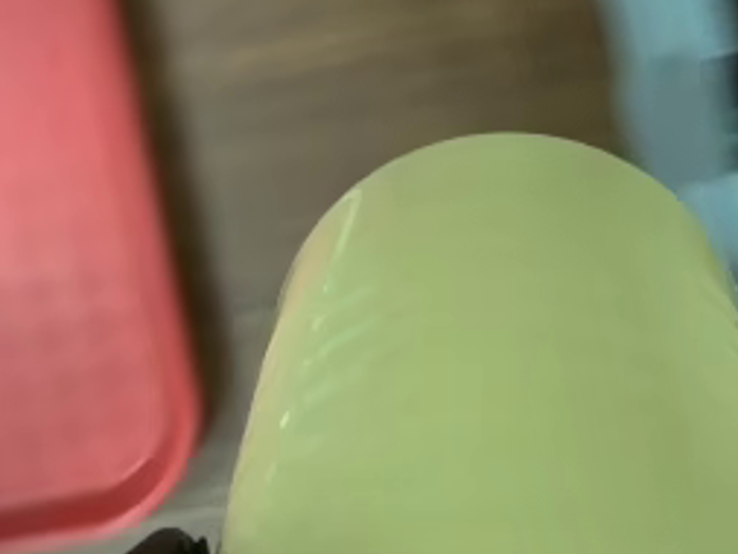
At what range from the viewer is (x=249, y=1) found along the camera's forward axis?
0.339m

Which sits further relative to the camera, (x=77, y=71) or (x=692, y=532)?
(x=77, y=71)

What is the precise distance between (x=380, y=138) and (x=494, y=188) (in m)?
0.231

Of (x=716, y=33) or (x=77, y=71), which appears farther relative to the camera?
(x=77, y=71)

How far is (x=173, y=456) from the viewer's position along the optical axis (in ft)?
1.167

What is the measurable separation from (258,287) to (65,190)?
0.250 ft

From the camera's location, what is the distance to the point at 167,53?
0.345 m

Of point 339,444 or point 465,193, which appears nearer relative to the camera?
point 339,444

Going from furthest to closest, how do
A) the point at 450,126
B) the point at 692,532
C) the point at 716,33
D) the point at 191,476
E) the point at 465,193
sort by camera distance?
the point at 191,476 → the point at 450,126 → the point at 716,33 → the point at 465,193 → the point at 692,532

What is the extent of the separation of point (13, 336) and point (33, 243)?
0.116ft

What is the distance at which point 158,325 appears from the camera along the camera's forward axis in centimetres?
35.5

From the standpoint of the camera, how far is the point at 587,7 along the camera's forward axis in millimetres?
322

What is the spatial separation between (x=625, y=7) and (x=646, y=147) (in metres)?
0.053

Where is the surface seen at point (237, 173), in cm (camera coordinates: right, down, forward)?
(-4.6, -3.7, 34.8)

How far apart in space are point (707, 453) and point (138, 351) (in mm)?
296

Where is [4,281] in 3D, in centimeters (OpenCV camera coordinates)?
(-13.0, 0.1, 36.3)

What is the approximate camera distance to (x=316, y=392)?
99 millimetres

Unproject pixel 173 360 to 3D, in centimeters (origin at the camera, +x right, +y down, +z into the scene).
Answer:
(-6.7, 2.9, 34.8)

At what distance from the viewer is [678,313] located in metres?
0.101

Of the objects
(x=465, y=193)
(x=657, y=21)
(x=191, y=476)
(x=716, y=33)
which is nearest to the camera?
(x=465, y=193)

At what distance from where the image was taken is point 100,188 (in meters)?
0.353

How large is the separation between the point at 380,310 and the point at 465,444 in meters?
0.021

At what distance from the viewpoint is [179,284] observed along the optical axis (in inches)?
13.99
